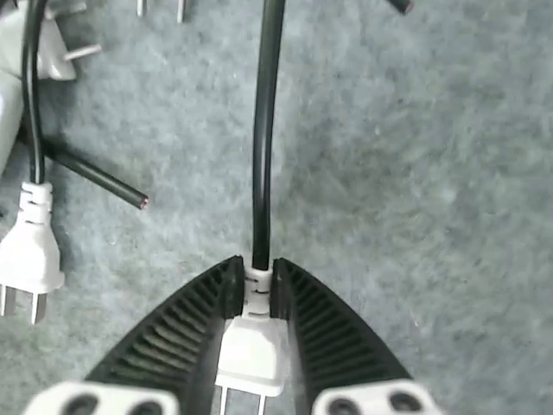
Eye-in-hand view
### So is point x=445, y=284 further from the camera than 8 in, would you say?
No

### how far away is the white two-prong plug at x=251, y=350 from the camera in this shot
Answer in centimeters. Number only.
13.1

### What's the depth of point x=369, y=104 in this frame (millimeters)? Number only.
131

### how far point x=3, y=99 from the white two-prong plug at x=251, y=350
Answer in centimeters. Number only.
11.0

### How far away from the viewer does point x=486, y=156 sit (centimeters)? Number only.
13.3

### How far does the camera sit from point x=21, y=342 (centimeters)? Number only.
15.7

